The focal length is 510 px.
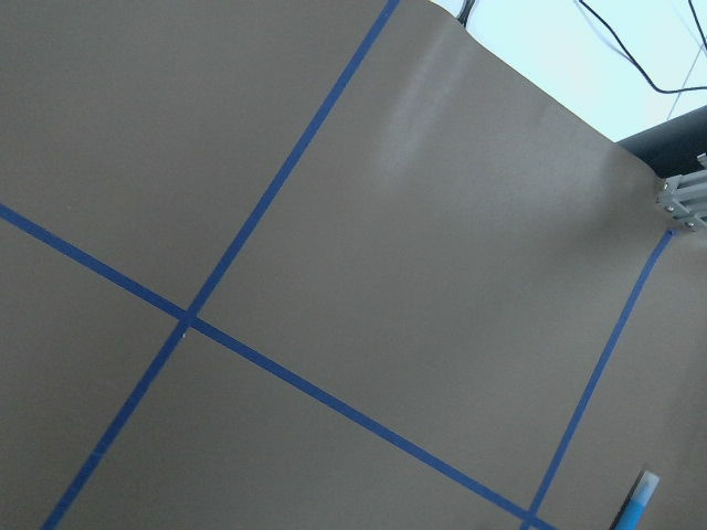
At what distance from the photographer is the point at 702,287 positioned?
59.5 cm

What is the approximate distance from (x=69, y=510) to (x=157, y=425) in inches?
3.86

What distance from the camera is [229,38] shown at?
0.49 meters

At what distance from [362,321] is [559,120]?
1.024 feet

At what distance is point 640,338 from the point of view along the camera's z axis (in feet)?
1.88

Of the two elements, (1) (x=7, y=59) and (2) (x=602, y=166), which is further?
(2) (x=602, y=166)

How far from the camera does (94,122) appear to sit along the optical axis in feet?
1.50

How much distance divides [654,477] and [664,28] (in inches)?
23.82

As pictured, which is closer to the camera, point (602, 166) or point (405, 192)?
point (405, 192)

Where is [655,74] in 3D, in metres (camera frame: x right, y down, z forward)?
(0.423, -0.270, 0.715)

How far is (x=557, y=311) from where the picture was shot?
551 millimetres

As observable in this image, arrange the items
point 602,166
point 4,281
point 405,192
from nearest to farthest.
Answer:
point 4,281 < point 405,192 < point 602,166

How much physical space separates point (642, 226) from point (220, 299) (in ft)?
1.54

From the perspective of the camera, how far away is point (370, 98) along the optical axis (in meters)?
0.52

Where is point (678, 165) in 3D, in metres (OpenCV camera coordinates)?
(0.360, -0.113, 0.566)

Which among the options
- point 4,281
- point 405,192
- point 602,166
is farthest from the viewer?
point 602,166

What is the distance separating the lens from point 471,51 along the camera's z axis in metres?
0.55

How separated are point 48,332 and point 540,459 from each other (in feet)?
1.61

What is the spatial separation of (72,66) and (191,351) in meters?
0.28

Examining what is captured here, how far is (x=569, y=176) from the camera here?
1.849 feet

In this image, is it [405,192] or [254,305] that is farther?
[405,192]

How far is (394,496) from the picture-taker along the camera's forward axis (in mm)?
499

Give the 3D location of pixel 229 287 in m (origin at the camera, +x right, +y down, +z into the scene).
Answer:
(-0.115, 0.019, 0.476)
